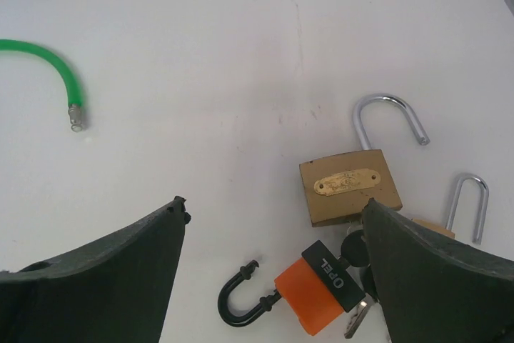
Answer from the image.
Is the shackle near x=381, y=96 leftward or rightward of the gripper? right
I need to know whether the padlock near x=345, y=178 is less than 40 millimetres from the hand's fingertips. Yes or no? no
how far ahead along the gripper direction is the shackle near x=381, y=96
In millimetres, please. 151 millimetres
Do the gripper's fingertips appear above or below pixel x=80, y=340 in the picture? above
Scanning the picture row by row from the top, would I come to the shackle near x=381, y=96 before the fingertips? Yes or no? yes
